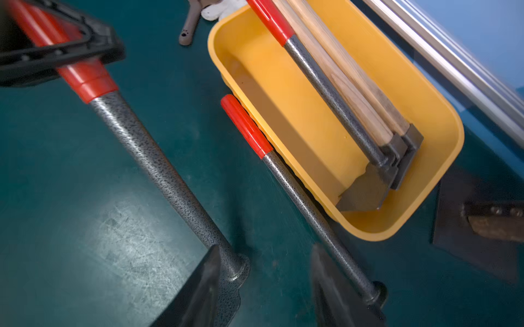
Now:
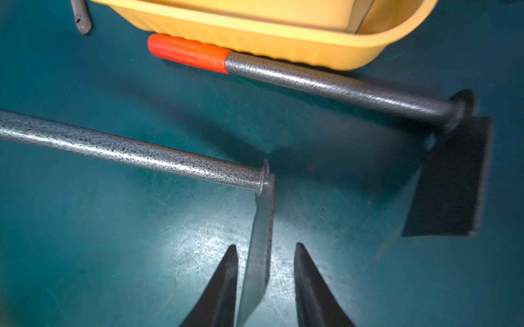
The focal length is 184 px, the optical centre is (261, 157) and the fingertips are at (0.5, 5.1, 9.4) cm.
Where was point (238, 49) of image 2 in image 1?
[278, 153]
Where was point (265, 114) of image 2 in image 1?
[267, 203]
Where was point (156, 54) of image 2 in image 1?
[223, 107]
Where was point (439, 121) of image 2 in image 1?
[362, 294]
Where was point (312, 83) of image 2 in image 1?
[308, 214]
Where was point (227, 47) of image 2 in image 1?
[272, 143]
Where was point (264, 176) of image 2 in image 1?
[243, 270]
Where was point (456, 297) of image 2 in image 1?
out of view
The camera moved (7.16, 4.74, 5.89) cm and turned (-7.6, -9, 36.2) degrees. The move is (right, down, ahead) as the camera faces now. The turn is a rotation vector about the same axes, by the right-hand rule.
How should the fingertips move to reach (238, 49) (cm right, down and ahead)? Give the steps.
Same point in image 1: (278, 153)
Lens distortion: small, but non-square pixels can throw off triangulation
Depth by eye ≈ 20.8 cm
Right of the camera ≈ -2.5 cm
Down from the camera ≈ -11.4 cm
Offset = (right, down, depth) - fingertips = (-2.5, -11.4, 20.8) - (0.5, 5.1, 9.4) = (-3.0, -16.5, 11.4) cm
If I closed now, would that point be between the fingertips? no
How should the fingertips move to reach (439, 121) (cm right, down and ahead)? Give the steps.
Same point in image 1: (362, 294)
Lens distortion: small, but non-square pixels can throw off triangulation
Depth by eye ≈ 16.9 cm
Right of the camera ≈ 16.5 cm
Down from the camera ≈ -3.1 cm
Offset = (right, down, depth) - fingertips = (16.5, -3.1, 16.9) - (0.5, 5.1, 9.4) = (16.0, -8.2, 7.5) cm
If I closed now, would that point be between the fingertips? no
